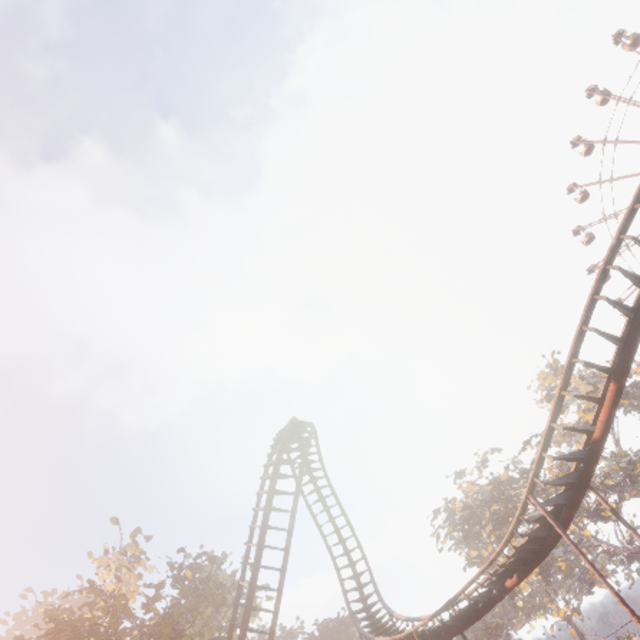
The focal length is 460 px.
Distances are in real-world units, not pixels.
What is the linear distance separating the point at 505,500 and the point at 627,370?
135ft

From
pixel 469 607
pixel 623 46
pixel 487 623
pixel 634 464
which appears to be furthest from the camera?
pixel 487 623

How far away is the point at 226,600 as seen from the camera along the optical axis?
24.0m

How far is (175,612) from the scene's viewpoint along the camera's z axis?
73.1ft

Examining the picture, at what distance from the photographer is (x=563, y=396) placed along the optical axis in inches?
504

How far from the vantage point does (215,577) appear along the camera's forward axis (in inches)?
1100

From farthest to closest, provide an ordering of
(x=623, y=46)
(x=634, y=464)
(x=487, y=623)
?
1. (x=487, y=623)
2. (x=623, y=46)
3. (x=634, y=464)

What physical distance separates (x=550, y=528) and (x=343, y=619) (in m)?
70.6

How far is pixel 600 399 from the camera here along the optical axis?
12545 millimetres

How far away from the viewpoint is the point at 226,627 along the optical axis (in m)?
25.1

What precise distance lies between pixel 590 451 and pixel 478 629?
237ft

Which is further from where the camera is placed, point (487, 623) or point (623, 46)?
point (487, 623)

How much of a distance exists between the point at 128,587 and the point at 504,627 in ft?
200

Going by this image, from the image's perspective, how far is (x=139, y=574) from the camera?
2613cm

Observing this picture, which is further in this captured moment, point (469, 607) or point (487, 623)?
point (487, 623)

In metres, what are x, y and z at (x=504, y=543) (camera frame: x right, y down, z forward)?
(6.61, 8.03, 15.41)

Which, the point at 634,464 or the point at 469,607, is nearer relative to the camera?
the point at 469,607

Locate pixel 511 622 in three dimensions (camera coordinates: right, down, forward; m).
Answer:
(29.13, 45.94, 64.12)

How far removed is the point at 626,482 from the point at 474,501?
16.3 meters

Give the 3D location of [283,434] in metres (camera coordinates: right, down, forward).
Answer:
(-2.00, 6.64, 25.60)

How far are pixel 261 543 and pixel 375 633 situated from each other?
10158mm

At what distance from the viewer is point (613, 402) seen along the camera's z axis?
488 inches

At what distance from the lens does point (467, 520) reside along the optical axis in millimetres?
48185
